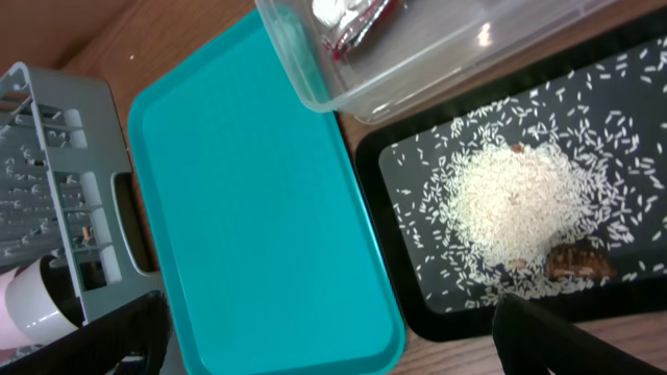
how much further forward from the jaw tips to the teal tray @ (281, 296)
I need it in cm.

The teal tray: 22.7 cm.

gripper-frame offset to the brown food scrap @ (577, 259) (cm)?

Move 18.8 cm to the right, 8.6 cm down and 13.9 cm forward.

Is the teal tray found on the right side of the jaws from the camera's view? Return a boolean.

false

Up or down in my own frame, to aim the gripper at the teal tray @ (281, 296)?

In gripper coordinates, pointing straight at the teal tray @ (281, 296) requires the gripper to move down.

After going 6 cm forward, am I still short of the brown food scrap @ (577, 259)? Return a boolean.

true

